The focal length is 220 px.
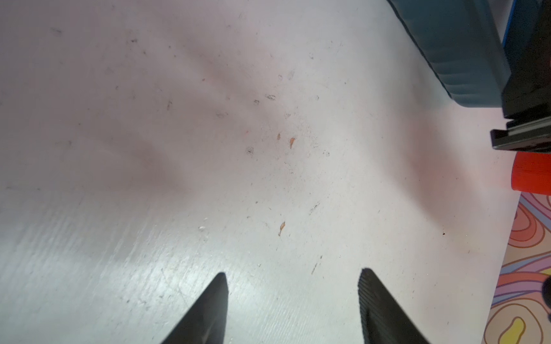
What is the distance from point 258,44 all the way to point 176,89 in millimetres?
59

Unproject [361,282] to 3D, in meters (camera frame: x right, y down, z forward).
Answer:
(0.037, 0.045, 0.093)

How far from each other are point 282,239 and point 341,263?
81 millimetres

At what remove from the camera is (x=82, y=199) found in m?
0.11

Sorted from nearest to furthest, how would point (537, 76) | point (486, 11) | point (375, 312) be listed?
point (375, 312) → point (537, 76) → point (486, 11)

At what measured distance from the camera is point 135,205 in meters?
0.12

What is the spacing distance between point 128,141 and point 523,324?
0.94m

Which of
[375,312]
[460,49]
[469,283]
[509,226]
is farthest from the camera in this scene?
[509,226]

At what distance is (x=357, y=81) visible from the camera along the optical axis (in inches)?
7.47

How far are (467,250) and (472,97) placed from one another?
0.31 meters

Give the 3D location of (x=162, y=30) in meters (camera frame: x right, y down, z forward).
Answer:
(-0.058, -0.069, 0.113)

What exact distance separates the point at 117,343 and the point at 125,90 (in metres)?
0.13

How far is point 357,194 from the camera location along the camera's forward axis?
210 mm

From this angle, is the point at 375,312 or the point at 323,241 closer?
the point at 375,312

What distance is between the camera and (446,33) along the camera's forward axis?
188 mm

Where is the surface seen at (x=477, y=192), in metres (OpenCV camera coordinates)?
(0.390, 0.036, 0.396)

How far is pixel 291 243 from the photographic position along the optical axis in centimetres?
17.6

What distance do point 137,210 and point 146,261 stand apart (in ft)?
0.09

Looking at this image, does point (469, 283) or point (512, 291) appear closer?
point (469, 283)

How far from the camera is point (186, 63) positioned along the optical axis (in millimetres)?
120

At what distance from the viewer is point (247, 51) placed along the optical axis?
0.14m

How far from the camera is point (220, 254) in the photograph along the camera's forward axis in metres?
0.15
